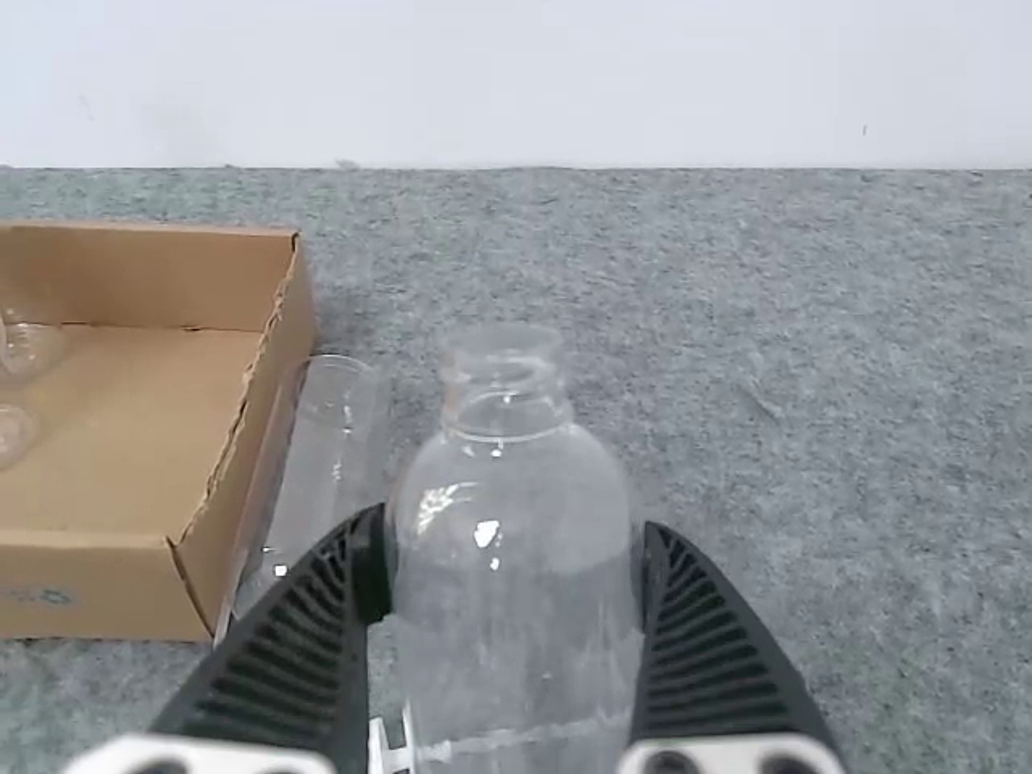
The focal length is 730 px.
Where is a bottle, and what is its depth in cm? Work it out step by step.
Pixel: (518, 636)
Endpoints: (394, 552), (633, 547)
Apparent size = sqrt((633 - 394)^2 + (552 - 547)^2) = 239 px
True size ≈ 4.1 cm
Distance = focal length * true size / apparent size = 730 * 4.1 / 239 = 12.5 cm
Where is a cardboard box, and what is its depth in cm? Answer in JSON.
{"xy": [184, 321], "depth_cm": 32.9}
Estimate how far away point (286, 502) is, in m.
0.258
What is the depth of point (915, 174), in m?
0.504
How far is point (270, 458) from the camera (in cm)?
25.6
